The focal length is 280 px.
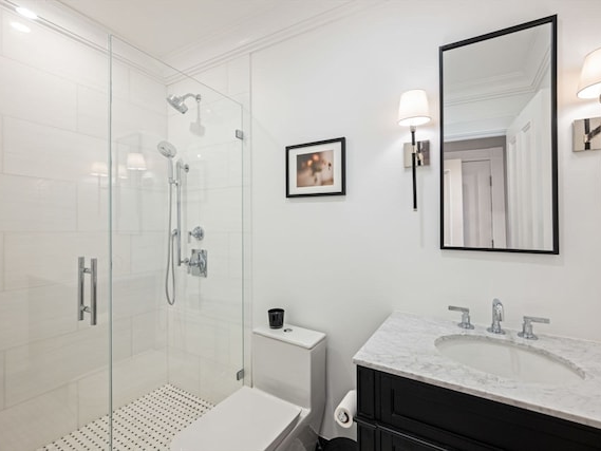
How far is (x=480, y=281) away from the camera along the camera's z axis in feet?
4.08

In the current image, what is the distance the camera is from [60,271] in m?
1.70

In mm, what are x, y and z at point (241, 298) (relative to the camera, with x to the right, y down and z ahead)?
(-402, 502, 1983)

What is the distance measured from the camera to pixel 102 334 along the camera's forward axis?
181 cm

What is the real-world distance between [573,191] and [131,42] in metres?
2.83

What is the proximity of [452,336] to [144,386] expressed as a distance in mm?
1867

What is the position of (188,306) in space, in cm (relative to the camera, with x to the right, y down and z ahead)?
(-74, 54, 194)

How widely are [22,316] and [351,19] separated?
238cm

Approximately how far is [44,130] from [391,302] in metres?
2.13

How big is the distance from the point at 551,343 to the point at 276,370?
1.29 metres

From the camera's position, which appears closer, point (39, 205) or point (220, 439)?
point (220, 439)

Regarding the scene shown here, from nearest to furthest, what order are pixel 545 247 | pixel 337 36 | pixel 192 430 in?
pixel 545 247
pixel 192 430
pixel 337 36

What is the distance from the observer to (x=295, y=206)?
1774mm

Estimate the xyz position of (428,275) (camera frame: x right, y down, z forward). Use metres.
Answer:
(0.63, 0.24, 1.36)

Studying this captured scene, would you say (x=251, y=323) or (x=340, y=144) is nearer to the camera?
(x=340, y=144)

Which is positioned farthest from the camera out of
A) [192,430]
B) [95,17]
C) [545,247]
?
[95,17]

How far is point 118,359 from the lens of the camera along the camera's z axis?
5.82 ft

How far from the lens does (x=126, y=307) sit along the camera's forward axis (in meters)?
1.80

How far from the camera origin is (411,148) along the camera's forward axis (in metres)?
1.38

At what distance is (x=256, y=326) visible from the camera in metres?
1.93

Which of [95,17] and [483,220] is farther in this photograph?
[95,17]

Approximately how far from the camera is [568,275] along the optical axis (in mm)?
1078

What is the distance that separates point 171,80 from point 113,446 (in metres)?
2.13
